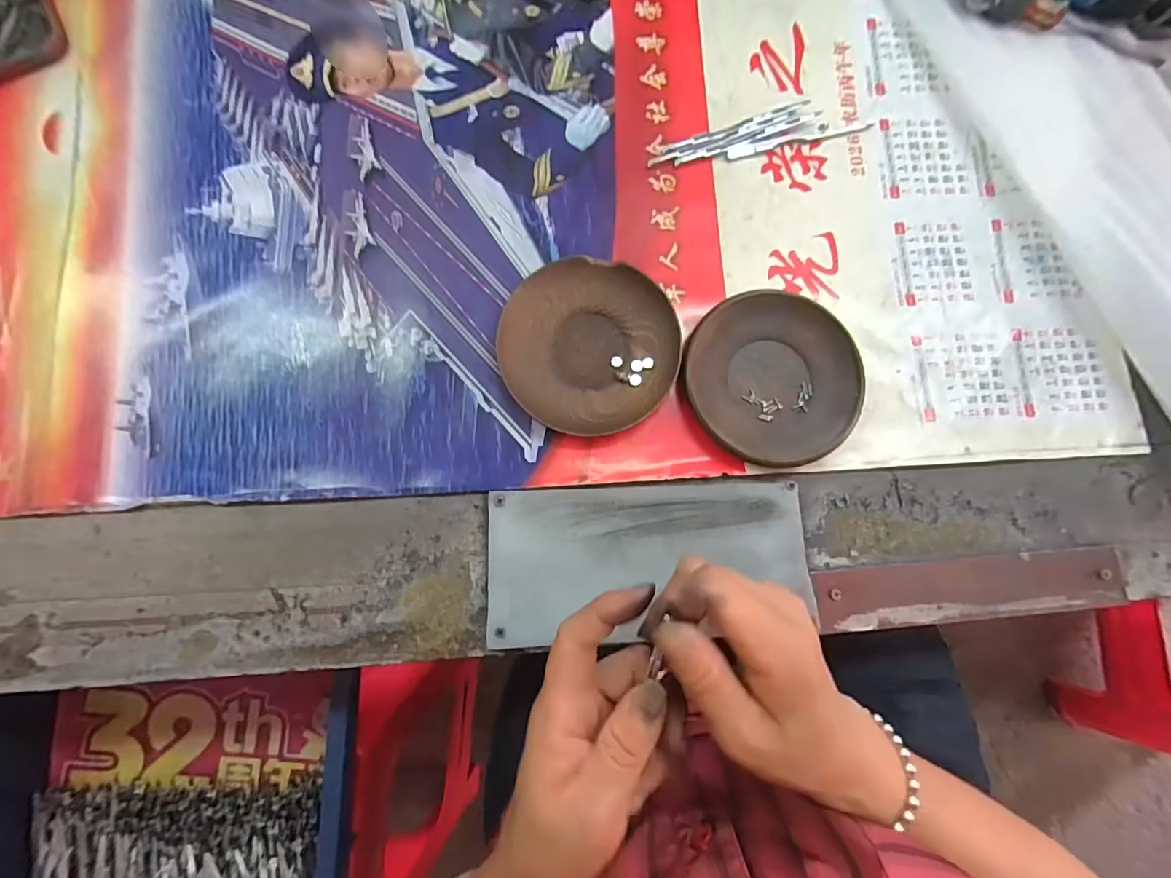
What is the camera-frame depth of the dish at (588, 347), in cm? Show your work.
Edges: (495, 346), (682, 346)
Real size across the line of sight ~ 12.2 cm
Size in the image = 682 - 495 = 187 px
Focal length ~ 510 px
Distance = focal length * real size / size in the image = 510 * 12.2 / 187 = 33.3 cm
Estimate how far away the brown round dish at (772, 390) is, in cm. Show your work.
Edges: (680, 378), (864, 378)
Real size across the line of sight ~ 12.1 cm
Size in the image = 864 - 680 = 184 px
Distance = focal length * real size / size in the image = 510 * 12.1 / 184 = 33.5 cm
